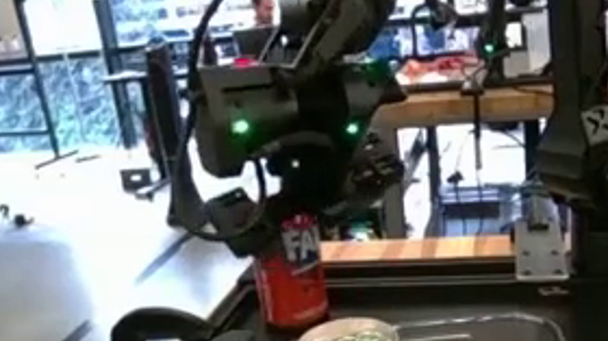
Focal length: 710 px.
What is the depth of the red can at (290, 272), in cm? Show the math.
Real size ≈ 6.5 cm
Edge pixels: (255, 277), (321, 268)
Size in pixels = √((321 − 255)² + (277 − 268)²) = 67 px
Depth = focal length × real size ÷ size in pixels = 710 × 6.5 ÷ 67 = 68.9 cm
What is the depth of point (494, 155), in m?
3.320
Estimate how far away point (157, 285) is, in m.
3.070
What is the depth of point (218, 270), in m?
3.170
